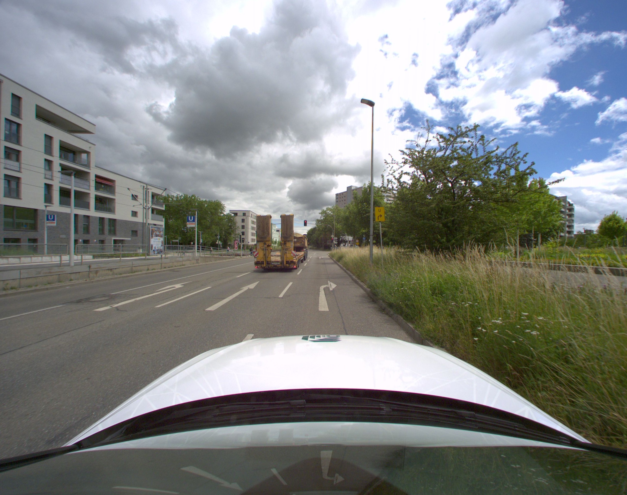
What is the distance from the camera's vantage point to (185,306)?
6205mm

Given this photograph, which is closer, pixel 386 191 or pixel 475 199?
pixel 475 199

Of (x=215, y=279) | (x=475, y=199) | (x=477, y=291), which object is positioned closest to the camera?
(x=477, y=291)

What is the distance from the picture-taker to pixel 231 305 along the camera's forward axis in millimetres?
6165

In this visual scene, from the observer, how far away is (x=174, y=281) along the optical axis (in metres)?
10.7

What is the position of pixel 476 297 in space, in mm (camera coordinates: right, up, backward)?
(2214, -714, -3274)

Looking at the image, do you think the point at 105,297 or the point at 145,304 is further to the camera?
the point at 105,297

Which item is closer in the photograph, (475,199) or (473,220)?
(475,199)

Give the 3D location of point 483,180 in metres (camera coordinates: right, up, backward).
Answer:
(6.46, 2.53, -9.14)

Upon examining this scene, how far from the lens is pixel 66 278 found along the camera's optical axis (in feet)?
31.7

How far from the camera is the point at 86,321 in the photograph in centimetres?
510

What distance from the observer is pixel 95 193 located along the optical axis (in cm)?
3380

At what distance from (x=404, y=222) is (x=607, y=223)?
3960cm

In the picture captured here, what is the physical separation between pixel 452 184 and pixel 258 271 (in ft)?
36.7

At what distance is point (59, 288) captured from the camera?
896 cm

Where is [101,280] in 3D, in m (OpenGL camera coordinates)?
(-9.90, -1.57, -10.73)

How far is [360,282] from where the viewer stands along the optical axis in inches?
357

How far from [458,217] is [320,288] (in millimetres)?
6757

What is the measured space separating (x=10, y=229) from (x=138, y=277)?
26.3m

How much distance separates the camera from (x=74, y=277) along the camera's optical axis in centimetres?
1000

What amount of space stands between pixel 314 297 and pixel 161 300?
4.50m

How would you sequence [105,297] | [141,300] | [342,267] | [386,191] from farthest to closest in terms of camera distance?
1. [342,267]
2. [386,191]
3. [105,297]
4. [141,300]

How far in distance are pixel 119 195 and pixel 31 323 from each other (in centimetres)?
4329
